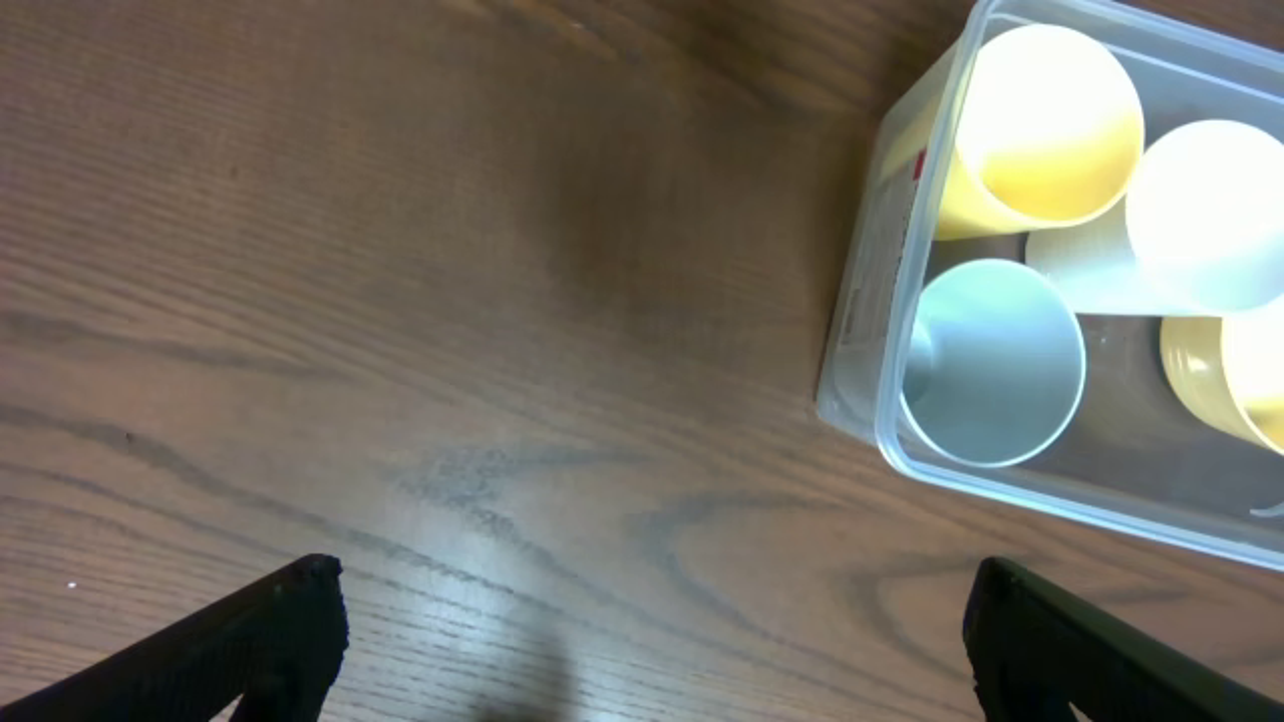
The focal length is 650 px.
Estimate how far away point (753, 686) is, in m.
0.32
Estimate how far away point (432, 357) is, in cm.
30.2
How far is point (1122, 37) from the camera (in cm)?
24.2
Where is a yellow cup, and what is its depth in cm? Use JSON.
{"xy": [1224, 351], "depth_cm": 28.5}
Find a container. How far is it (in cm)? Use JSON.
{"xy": [1144, 474], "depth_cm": 33.9}
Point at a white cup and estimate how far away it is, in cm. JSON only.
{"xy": [996, 368], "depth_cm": 27.9}
